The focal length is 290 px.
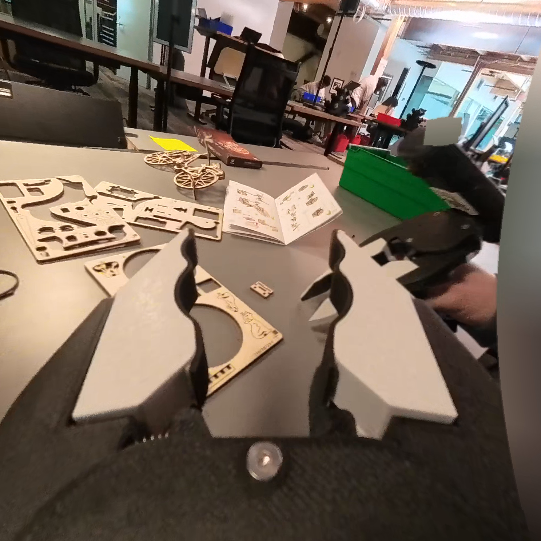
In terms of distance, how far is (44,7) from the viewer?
2235mm

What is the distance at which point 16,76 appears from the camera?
306.6 centimetres

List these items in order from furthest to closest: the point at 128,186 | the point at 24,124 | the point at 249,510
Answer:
the point at 24,124 > the point at 128,186 > the point at 249,510

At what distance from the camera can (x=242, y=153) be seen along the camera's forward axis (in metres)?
0.676

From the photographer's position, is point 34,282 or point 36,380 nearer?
point 36,380

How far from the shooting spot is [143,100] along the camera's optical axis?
4.620 meters

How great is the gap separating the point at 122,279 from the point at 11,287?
2.97 inches

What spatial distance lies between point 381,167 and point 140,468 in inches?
28.14

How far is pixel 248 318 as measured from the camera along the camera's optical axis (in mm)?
262

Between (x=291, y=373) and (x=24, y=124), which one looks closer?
(x=291, y=373)

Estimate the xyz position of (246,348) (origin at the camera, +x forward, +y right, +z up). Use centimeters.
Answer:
(23.4, -1.9, -6.1)

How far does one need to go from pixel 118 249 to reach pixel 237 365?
176mm

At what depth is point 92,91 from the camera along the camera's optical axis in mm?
4171

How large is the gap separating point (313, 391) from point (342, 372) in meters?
0.167

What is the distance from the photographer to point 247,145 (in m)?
0.846

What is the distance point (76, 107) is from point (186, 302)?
647 millimetres

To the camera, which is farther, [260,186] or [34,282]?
[260,186]

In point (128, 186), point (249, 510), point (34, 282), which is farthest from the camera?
point (128, 186)

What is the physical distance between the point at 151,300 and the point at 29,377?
14.6 cm

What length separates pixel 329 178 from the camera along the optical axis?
2.625ft

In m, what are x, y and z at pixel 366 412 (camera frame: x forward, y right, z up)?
(0.068, 0.022, -0.032)

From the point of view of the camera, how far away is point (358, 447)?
0.175 feet

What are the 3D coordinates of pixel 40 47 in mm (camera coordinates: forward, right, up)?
(2204, -1793, 1737)
